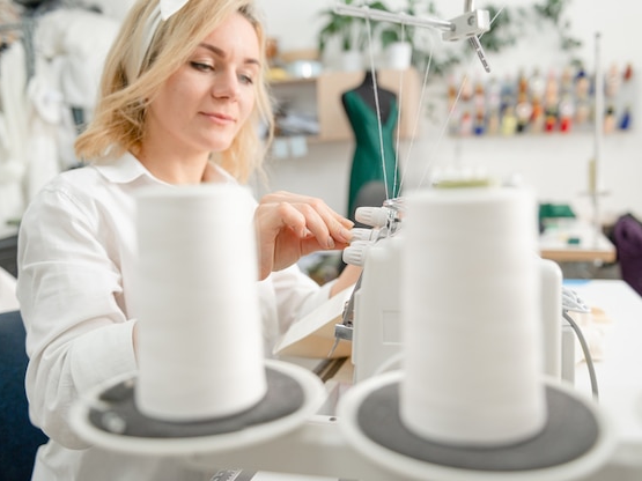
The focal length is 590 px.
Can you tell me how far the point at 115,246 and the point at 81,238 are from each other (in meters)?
0.08

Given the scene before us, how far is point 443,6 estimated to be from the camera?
3.80 meters

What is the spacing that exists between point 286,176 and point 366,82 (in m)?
1.08

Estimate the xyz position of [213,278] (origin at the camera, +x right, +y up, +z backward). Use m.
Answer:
(-0.07, -0.02, -0.38)

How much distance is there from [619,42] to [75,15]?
3238mm

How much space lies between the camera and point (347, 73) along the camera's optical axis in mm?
3637

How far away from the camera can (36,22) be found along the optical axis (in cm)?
346

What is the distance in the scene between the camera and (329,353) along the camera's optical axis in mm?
940

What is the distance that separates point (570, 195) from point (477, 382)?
368 centimetres

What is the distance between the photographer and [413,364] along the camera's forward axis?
360mm

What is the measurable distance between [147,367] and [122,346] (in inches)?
11.5

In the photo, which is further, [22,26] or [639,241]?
[22,26]

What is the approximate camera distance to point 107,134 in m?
1.08

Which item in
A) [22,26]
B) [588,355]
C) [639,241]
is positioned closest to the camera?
[588,355]

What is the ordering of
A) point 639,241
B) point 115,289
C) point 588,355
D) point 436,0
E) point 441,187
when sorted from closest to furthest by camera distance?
point 441,187 < point 588,355 < point 115,289 < point 639,241 < point 436,0

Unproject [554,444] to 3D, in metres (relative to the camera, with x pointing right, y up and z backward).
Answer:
(0.14, -0.12, -0.35)

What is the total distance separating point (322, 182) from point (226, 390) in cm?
378

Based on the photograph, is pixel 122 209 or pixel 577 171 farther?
pixel 577 171

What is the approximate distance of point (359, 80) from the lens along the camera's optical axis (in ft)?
11.8

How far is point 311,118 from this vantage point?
12.6 ft

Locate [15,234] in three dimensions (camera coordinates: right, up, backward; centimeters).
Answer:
(-151, 3, -296)

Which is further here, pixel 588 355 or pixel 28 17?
pixel 28 17

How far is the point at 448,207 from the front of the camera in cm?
33
